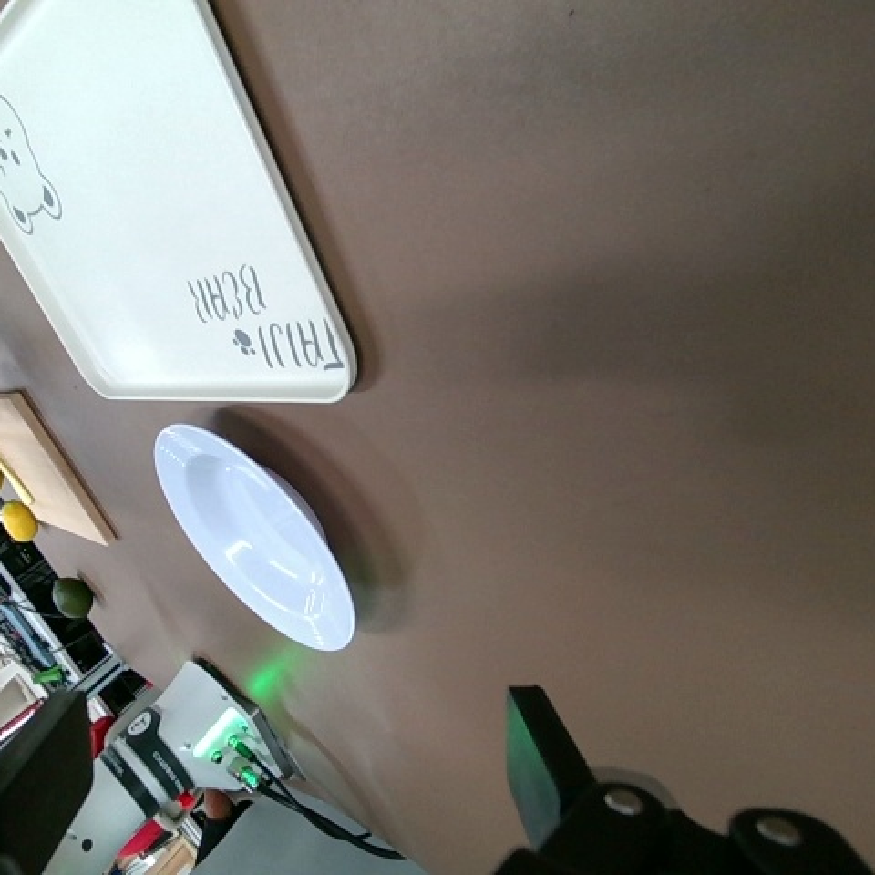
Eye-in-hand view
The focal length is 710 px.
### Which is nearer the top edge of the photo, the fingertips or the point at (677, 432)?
The point at (677, 432) is nearer the top of the photo than the fingertips.

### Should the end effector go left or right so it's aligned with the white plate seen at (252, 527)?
Hmm, left.

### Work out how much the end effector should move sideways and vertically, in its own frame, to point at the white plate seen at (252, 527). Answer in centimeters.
It's 6.5 cm left and 6.4 cm down in the gripper's frame.

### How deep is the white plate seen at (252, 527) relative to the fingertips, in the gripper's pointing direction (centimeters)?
43.0 cm forward.

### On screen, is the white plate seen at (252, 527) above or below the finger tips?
In the image, the white plate seen at (252, 527) is above the finger tips.

